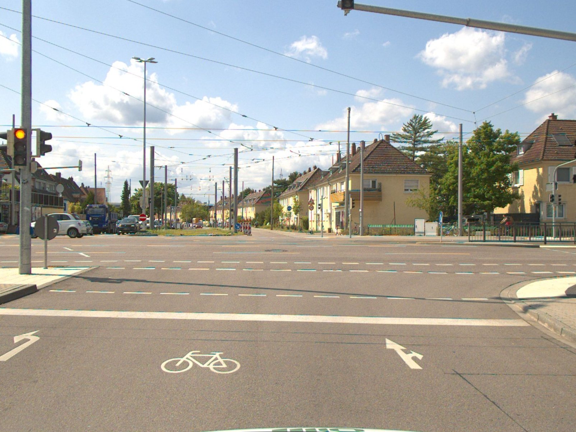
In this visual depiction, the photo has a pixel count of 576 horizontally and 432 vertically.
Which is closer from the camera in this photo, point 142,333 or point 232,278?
point 142,333

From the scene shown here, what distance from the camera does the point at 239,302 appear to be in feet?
33.1

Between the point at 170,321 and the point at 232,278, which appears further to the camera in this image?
the point at 232,278

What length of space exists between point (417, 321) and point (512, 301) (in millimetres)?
3093

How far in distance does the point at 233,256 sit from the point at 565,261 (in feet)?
33.6

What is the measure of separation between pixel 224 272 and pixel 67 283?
3.90 meters

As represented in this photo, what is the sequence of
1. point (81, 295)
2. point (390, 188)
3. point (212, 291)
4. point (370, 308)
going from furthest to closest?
1. point (390, 188)
2. point (212, 291)
3. point (81, 295)
4. point (370, 308)

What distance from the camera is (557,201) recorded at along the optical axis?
44568 mm

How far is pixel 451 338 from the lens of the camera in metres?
7.55

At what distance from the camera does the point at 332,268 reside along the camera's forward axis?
1567 centimetres

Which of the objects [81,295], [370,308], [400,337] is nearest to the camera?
[400,337]

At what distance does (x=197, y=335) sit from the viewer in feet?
24.0

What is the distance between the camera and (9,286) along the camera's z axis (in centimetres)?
1039

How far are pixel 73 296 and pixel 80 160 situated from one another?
4162 centimetres

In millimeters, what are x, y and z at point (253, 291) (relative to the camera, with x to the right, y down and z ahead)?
(-674, 1400, 11296)

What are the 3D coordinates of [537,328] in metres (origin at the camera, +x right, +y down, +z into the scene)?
(3.53, 1.52, 8.23)

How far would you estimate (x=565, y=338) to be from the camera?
7645 millimetres

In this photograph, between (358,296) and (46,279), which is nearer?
(358,296)

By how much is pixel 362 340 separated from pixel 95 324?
3.55 m

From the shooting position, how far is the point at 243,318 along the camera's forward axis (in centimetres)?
852

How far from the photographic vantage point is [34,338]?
6.87 meters

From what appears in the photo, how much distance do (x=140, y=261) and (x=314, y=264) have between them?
16.2 feet

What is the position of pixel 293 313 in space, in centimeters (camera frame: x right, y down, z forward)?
(9, 145, 905)
